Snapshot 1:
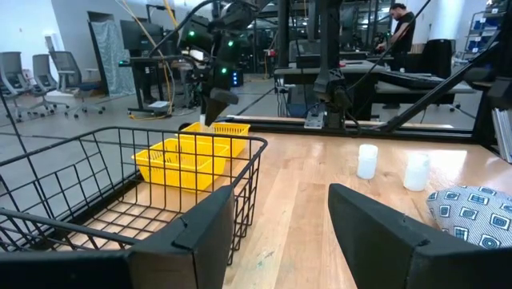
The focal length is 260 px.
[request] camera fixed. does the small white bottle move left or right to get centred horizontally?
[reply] Left.
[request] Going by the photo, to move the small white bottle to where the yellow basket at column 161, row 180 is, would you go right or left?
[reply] Left.
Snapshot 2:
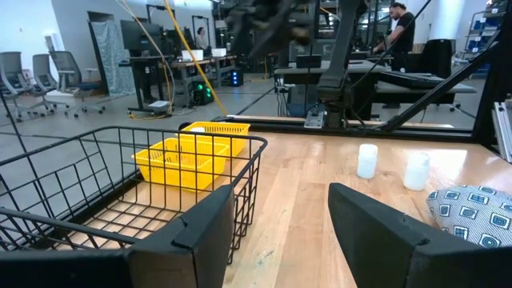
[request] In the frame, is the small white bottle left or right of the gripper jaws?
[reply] Right.
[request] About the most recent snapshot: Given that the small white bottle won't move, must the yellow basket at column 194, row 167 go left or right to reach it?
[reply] Right.
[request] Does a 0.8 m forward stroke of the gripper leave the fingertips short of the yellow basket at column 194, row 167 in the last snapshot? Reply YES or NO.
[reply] NO.
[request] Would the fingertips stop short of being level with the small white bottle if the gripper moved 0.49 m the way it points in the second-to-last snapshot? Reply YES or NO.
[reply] NO.
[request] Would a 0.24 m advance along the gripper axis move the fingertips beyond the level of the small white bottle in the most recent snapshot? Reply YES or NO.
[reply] NO.
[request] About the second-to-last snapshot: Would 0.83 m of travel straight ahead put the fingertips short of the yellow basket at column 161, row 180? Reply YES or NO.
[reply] NO.
